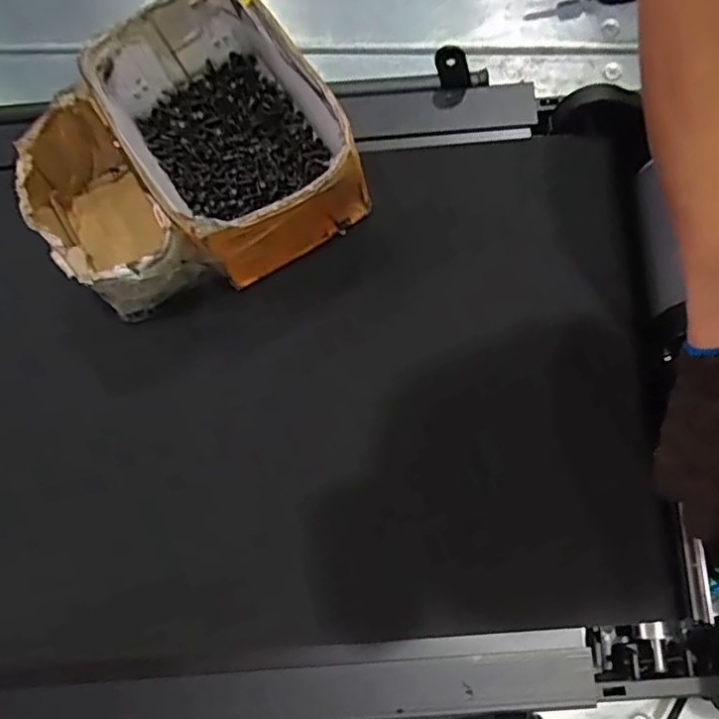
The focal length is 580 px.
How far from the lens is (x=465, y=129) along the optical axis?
521 millimetres

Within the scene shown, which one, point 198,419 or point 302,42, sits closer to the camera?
point 198,419

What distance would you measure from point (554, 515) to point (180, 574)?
31.6 cm

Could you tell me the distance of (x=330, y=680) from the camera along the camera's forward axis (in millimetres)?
377

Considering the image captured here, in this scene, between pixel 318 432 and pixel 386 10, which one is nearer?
pixel 318 432

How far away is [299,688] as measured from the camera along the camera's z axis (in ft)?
1.25

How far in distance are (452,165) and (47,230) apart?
0.988 feet

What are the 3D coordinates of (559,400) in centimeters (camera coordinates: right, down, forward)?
(17.7, 3.7, 48.8)

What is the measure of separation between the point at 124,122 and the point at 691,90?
43.2 cm

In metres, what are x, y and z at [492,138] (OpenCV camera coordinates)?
(0.116, -0.179, 0.513)

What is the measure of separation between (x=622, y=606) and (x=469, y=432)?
197 mm

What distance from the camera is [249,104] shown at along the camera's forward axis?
551 millimetres

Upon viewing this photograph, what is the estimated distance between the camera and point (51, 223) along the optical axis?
0.49 m

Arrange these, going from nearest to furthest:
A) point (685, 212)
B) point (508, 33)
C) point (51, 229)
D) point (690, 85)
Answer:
point (690, 85) → point (685, 212) → point (51, 229) → point (508, 33)

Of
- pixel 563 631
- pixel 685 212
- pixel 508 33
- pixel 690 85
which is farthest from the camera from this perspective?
pixel 508 33

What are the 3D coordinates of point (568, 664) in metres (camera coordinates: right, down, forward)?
(0.143, 0.210, 0.352)

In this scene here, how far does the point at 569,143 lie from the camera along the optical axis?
0.49m

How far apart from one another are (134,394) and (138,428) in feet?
0.09

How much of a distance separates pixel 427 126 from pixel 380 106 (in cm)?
4.9

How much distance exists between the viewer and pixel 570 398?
0.49m

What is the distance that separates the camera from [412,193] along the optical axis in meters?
0.50

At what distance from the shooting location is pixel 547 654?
357 millimetres

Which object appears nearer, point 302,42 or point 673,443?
point 673,443
